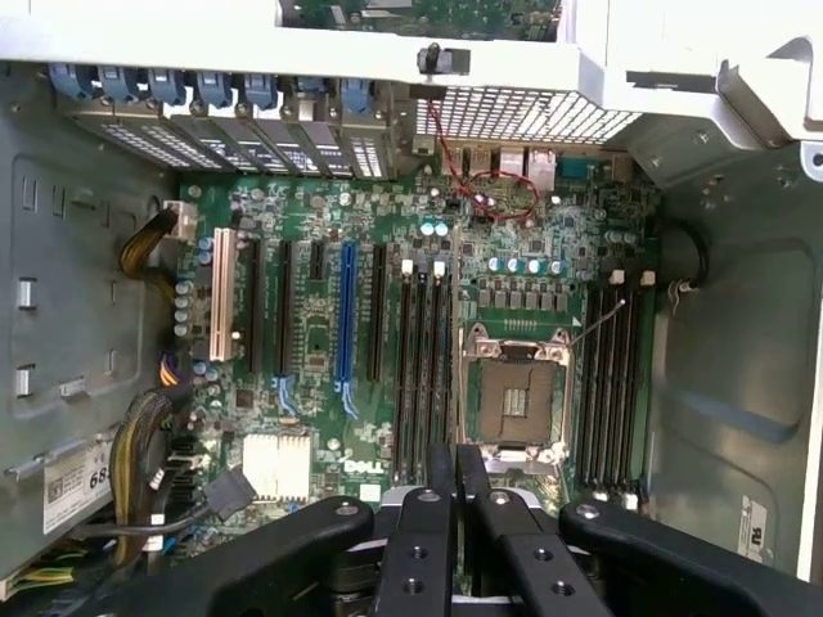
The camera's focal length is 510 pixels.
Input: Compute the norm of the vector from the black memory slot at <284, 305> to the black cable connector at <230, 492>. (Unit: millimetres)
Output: 118
